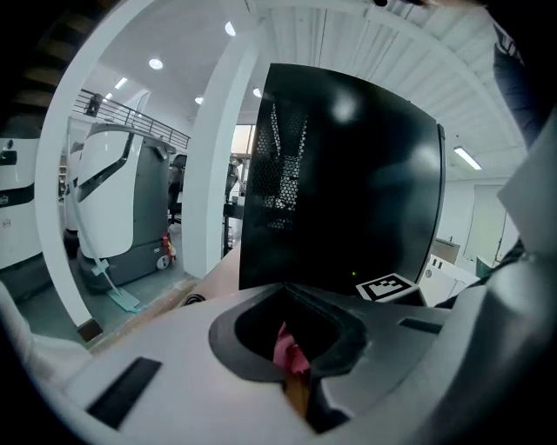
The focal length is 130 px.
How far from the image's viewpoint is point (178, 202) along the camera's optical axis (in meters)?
1.658

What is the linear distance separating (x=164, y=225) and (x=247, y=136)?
6693mm

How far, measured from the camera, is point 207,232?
2.926 ft

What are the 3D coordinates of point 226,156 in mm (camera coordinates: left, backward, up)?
(427, -937, 499)

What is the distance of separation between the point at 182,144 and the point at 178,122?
1.208 meters

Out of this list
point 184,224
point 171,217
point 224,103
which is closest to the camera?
point 224,103

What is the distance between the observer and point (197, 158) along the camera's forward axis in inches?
31.57

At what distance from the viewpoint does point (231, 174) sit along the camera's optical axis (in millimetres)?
2030

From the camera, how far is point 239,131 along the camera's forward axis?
593.0 cm

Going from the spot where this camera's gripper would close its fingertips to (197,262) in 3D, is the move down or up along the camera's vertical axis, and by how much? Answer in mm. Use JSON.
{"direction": "down", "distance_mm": 287}

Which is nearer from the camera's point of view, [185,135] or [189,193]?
[189,193]

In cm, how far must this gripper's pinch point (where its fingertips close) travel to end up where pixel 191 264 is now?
117.1

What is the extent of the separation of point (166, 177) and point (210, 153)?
1.542 feet

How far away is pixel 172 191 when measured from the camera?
1.556 metres

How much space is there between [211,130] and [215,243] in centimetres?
86.5

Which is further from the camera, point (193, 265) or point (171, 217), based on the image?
point (171, 217)

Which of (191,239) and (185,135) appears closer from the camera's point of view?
(191,239)

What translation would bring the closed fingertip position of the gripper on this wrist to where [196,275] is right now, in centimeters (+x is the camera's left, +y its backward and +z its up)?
(72.4, -84.4, -41.5)

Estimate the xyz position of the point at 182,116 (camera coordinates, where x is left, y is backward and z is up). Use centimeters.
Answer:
(491.3, -459.1, 519.8)

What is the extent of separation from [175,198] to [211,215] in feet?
4.145

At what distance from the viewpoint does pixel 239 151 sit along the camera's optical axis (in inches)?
239.28

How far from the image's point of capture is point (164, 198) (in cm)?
86.4

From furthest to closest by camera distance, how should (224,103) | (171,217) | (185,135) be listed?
(185,135)
(171,217)
(224,103)

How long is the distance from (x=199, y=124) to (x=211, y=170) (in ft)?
1.320

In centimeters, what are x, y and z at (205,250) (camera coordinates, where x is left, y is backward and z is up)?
(56.3, -89.5, -23.2)

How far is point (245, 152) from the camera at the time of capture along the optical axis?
6086 millimetres
